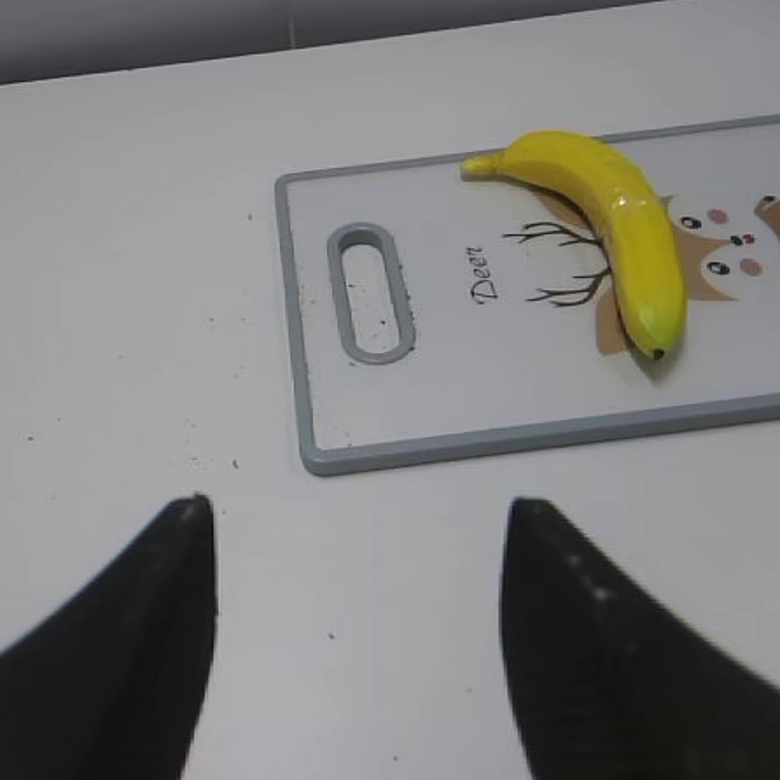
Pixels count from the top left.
| the banana at (576,167) forward distance from tips along the gripper's pointing direction | 40.7 centimetres |
| the banana at (576,167) side relative to gripper (left/right) | Right |
